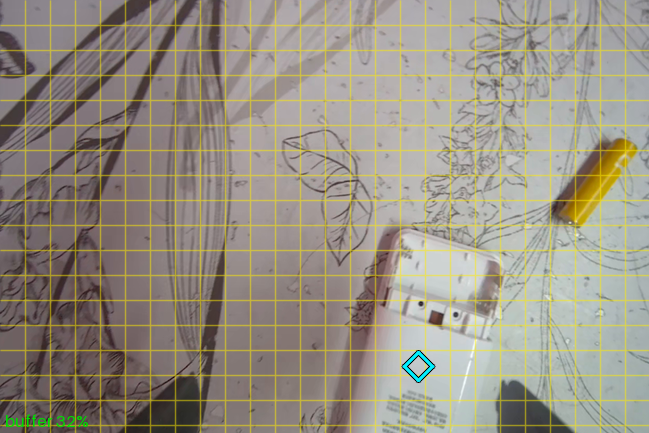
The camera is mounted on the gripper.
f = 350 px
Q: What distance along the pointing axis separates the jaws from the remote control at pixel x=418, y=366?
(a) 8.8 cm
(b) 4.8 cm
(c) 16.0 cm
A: (b) 4.8 cm
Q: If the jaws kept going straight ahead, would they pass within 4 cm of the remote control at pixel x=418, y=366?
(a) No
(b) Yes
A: (a) No
